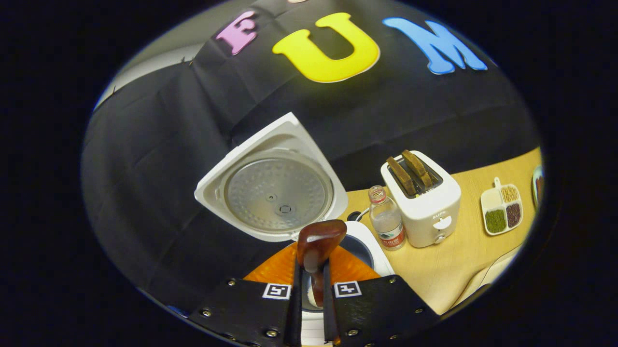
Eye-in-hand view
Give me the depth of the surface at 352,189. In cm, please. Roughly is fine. 64 centimeters
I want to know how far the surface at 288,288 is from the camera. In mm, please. 63 millimeters
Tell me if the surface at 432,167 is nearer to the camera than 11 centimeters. no
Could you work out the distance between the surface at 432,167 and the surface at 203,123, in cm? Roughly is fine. 95 centimeters
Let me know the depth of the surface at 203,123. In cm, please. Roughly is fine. 63 centimeters
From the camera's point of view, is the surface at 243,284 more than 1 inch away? yes
